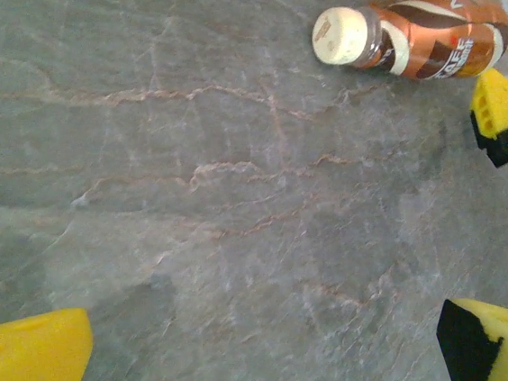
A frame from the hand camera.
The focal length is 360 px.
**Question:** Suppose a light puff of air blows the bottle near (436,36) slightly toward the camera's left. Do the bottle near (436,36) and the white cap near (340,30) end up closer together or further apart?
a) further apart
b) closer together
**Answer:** b)

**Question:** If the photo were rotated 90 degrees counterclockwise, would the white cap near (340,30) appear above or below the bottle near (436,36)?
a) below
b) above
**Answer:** a)

